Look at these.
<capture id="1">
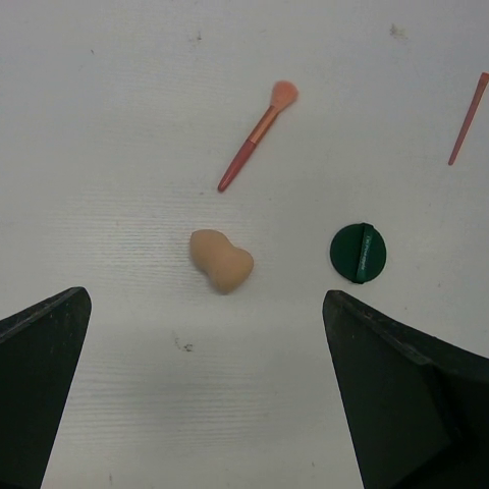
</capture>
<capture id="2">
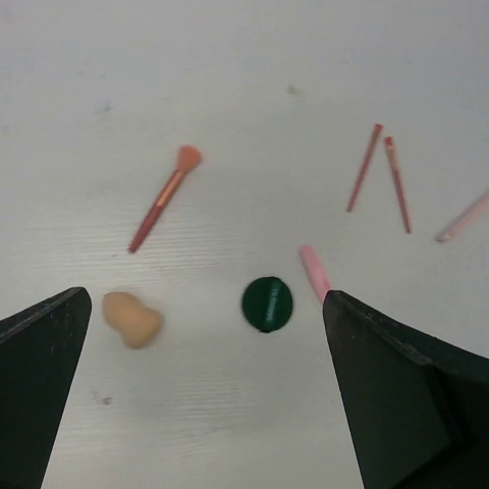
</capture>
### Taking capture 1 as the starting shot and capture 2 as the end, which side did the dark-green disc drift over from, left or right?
right

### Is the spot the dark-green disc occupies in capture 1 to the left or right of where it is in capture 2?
right

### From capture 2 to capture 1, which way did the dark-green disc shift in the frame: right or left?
right

